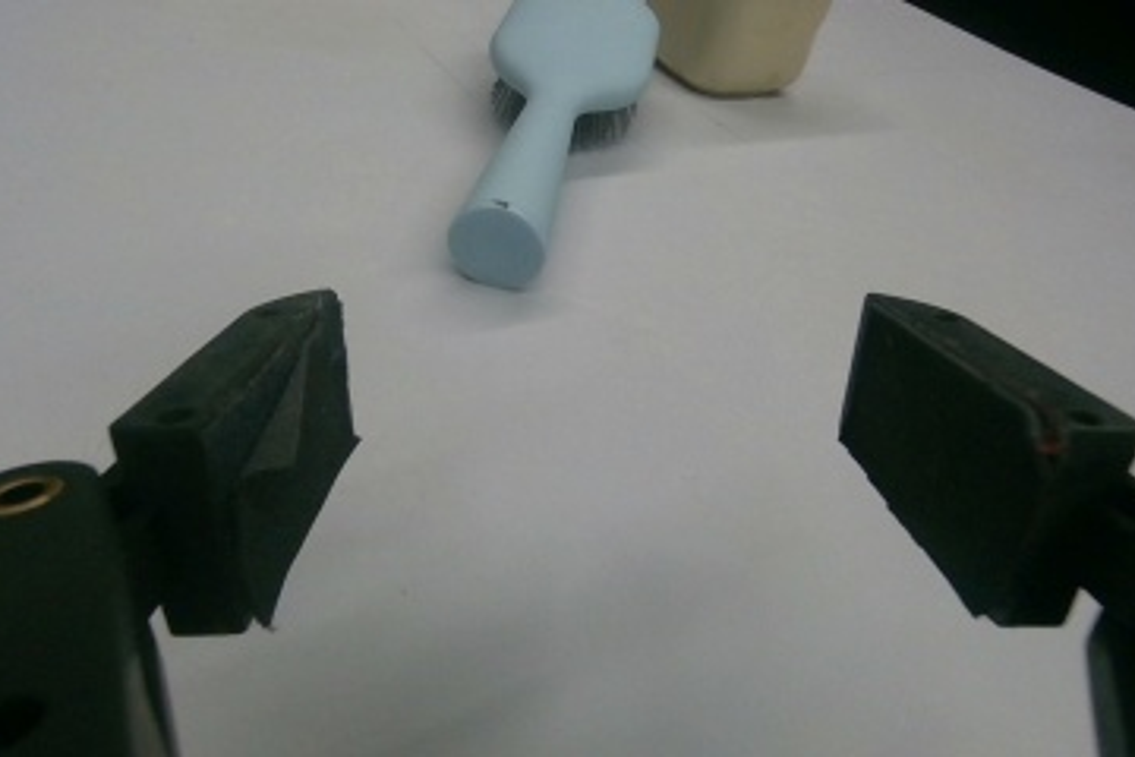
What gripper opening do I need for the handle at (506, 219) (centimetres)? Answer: ~2.5 centimetres.
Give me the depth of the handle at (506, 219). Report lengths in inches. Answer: ~7.9 inches.
